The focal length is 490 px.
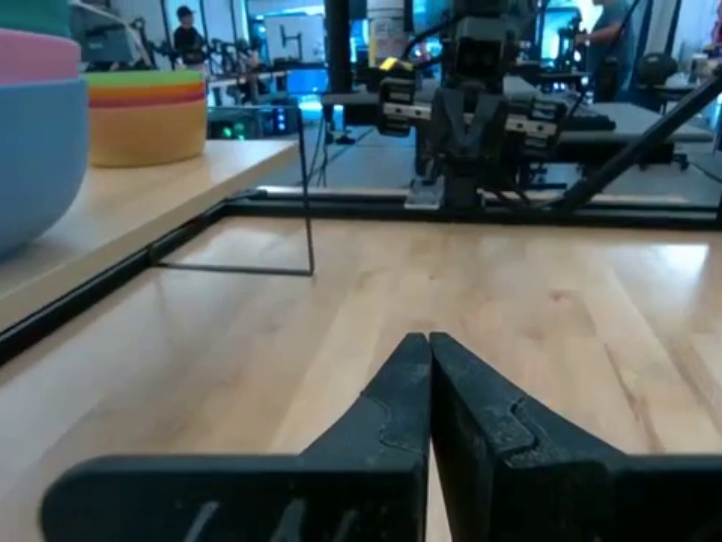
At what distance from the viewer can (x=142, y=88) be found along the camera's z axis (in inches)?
14.63

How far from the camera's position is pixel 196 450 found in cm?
31.2

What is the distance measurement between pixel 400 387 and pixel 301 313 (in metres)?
0.400

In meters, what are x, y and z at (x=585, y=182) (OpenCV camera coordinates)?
(0.307, -0.120, 0.652)

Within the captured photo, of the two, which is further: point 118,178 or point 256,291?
point 256,291

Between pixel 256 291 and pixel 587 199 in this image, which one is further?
pixel 587 199

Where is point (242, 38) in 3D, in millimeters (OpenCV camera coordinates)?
(-1029, -2031, 4313)

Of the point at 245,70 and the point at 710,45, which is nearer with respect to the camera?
the point at 710,45

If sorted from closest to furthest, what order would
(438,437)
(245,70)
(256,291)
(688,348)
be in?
(438,437) < (688,348) < (256,291) < (245,70)

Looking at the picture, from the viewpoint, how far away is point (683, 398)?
12.94 inches

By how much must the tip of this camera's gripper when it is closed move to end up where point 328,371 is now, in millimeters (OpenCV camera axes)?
(-40, 58, 276)

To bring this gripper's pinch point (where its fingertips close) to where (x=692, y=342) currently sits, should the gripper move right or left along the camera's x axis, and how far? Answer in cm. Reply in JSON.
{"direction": "right", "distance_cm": 26.3}

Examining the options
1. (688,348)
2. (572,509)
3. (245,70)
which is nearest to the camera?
(572,509)

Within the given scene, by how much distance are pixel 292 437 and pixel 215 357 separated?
0.403 feet

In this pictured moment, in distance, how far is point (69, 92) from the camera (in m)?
0.205

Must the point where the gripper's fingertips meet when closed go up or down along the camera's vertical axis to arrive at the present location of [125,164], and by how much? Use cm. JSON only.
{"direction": "up", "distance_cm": 10.4}

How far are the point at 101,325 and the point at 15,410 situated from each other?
12.0 centimetres

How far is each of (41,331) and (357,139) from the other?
0.784 meters

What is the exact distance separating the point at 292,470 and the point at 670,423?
35.4cm

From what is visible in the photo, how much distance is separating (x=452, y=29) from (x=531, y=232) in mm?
285

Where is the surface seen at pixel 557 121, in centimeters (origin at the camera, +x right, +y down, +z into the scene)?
(19.0, -14.5, 46.3)

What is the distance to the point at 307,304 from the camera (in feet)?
1.596

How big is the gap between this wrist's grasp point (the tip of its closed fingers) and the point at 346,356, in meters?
0.298

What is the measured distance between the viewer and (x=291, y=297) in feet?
1.660

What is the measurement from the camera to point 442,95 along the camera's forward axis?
1.500ft

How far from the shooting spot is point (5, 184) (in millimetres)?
187

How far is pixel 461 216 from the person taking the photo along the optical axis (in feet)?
2.267
